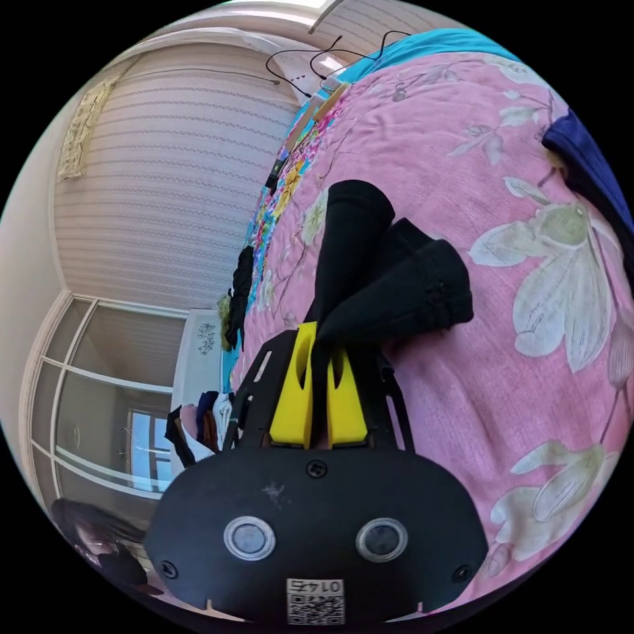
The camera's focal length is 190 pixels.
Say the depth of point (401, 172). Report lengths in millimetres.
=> Approx. 147 millimetres
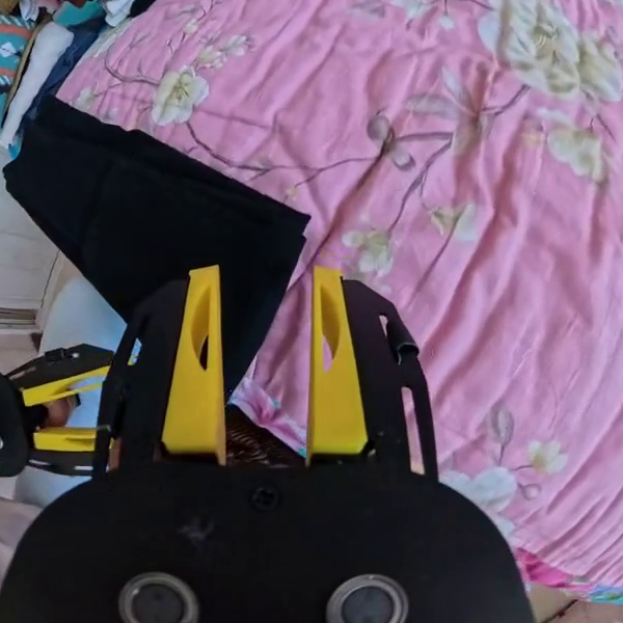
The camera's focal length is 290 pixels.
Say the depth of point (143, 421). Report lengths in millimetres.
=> Approx. 61 millimetres
